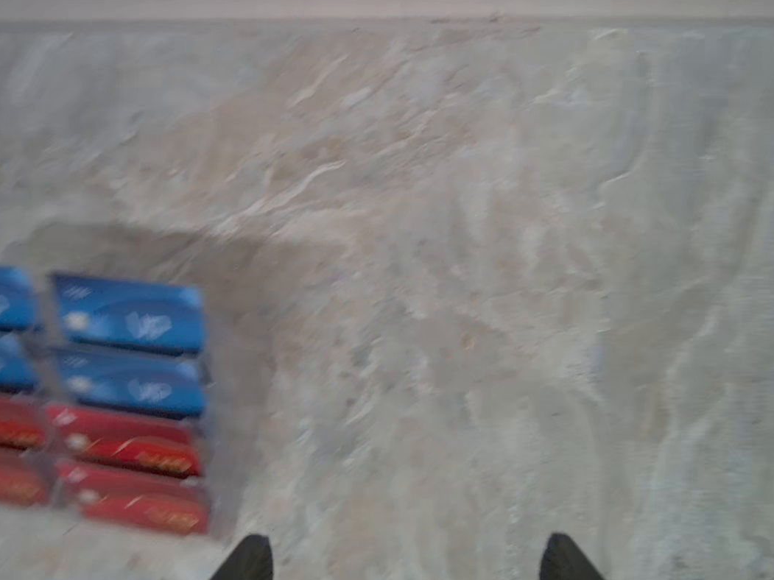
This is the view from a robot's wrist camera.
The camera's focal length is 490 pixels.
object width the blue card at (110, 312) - 1.4 inches
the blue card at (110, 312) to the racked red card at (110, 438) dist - 2.7 inches
